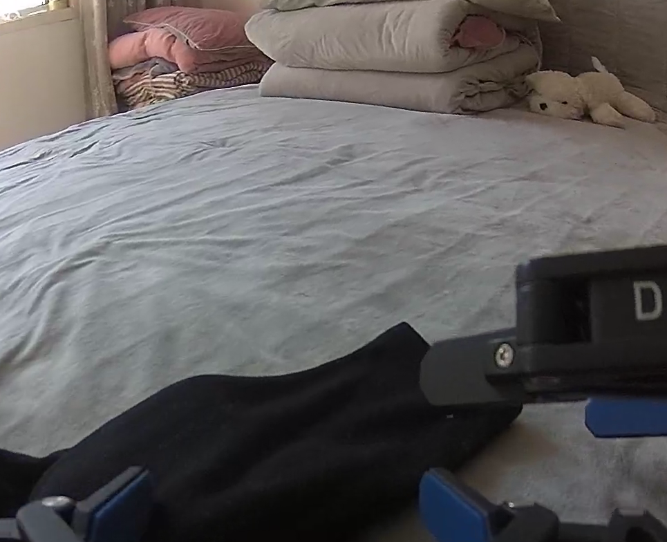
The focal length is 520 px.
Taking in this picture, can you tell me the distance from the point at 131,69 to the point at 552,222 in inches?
80.51

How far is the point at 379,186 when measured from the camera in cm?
53.7

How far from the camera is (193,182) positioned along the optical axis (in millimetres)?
588

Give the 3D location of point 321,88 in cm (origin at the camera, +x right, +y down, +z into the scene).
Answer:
(-2.2, -43.2, 117.1)

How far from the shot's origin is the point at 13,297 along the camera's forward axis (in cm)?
34.4

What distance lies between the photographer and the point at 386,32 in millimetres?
1006

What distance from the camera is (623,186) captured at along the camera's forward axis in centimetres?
58.0

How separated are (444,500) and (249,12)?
2.488 meters

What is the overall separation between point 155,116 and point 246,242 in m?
0.928

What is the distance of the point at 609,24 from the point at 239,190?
1.168m

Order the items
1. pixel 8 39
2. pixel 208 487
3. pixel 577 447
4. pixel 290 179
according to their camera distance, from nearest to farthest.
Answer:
pixel 208 487 → pixel 577 447 → pixel 290 179 → pixel 8 39

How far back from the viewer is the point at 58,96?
2.047m

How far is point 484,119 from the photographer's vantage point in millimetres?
938

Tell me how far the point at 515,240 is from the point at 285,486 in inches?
12.39

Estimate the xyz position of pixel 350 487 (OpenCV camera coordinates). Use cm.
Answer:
(0.7, 7.4, 16.7)

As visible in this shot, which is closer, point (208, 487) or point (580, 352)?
point (580, 352)

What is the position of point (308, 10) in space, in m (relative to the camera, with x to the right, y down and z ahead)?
(-0.046, -0.646, 1.157)

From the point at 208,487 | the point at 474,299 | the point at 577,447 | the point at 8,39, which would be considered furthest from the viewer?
the point at 8,39

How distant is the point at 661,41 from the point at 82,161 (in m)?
1.347

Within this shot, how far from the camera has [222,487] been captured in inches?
6.34

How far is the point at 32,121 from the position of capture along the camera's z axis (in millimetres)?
1988
